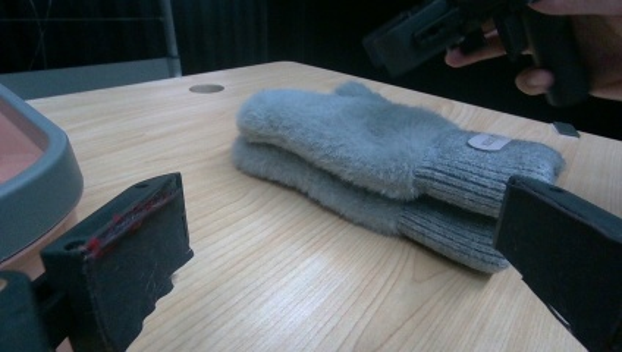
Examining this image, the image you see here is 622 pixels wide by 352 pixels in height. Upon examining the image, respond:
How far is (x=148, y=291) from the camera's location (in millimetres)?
71

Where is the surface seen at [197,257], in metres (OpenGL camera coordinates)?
(-0.064, -0.045, -0.178)

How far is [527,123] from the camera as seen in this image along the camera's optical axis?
16.37 inches

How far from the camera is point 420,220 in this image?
0.617 feet

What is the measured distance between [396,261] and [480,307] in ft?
0.15

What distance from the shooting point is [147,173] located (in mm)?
253

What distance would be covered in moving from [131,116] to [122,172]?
0.443 feet

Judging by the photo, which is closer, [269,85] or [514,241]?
[514,241]

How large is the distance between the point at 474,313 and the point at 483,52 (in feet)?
0.61

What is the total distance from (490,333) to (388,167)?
9.4 centimetres

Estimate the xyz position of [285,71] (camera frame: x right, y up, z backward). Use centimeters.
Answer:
(-4.9, 19.9, -60.3)

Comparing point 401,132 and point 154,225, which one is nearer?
point 154,225

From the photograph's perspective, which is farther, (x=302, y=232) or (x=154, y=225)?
(x=302, y=232)

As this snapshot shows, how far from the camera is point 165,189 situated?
0.08 meters

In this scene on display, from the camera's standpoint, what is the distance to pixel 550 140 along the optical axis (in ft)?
1.20

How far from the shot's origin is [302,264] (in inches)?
6.99

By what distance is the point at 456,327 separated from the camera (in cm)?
14.8

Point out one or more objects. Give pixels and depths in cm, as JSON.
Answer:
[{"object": "mittens", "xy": [367, 147], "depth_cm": 19.3}]
